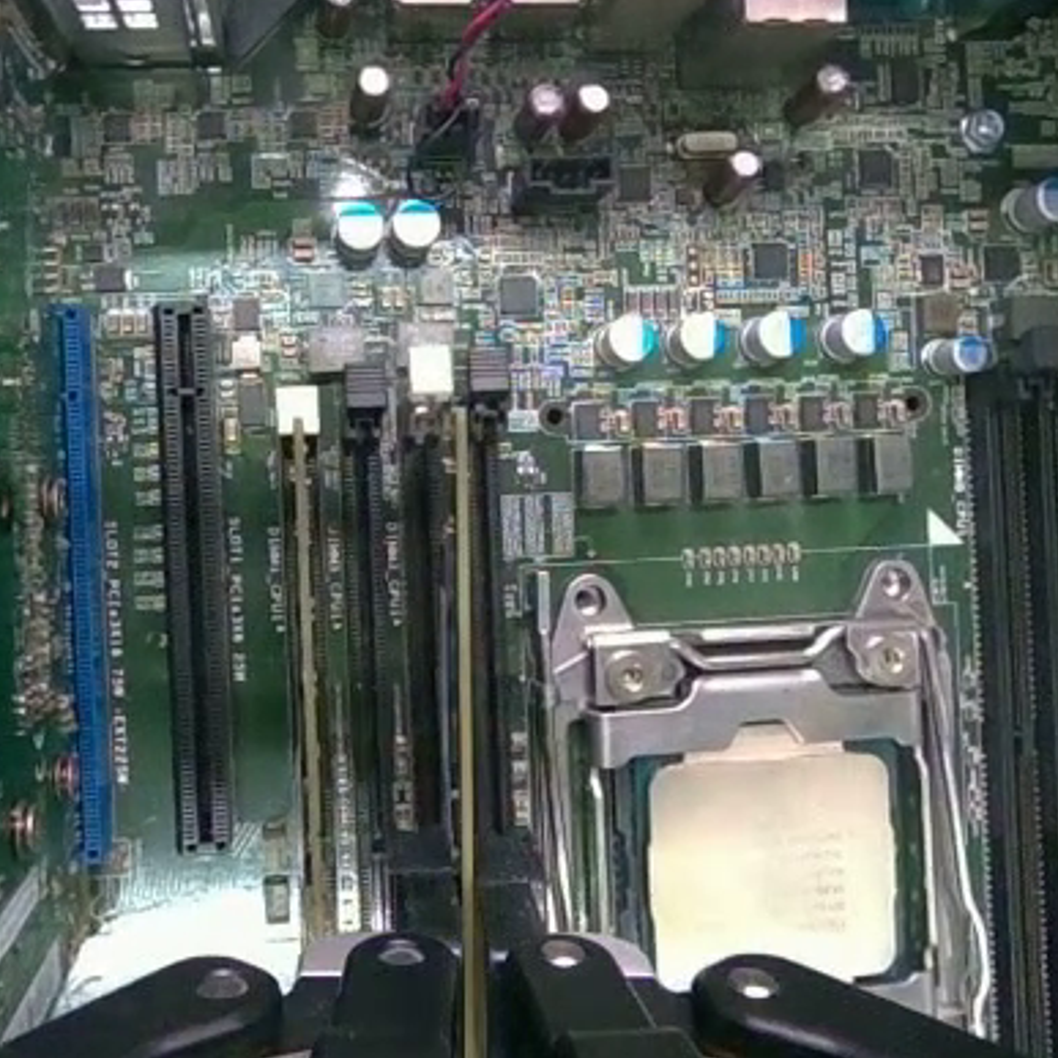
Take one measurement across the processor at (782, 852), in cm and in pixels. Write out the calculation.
Physical size ≈ 4.4 cm
Opposite edges: (650, 859), (895, 847)
Apparent size = √((895 − 650)² + (859 − 847)²) = 245 px
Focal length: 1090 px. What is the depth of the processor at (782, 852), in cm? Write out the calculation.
Depth = focal length × physical size / apparent size = 1090 × 4.4 / 245 = 19.6 cm
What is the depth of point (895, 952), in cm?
18.6
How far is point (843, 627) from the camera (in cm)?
18.9
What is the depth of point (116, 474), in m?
0.183
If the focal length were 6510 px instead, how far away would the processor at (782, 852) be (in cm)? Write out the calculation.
Depth = focal length × physical size / apparent size = 6510 × 4.4 / 245 = 116.9 cm
